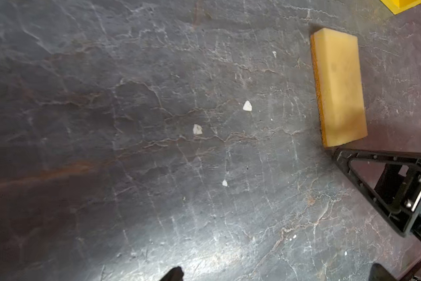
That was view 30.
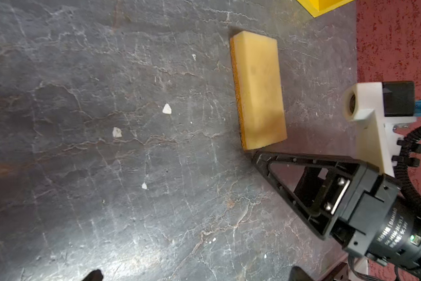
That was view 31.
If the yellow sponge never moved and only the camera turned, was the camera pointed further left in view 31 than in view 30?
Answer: no
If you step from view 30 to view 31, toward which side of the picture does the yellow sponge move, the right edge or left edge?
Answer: left edge
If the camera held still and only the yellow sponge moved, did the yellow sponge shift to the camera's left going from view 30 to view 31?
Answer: yes
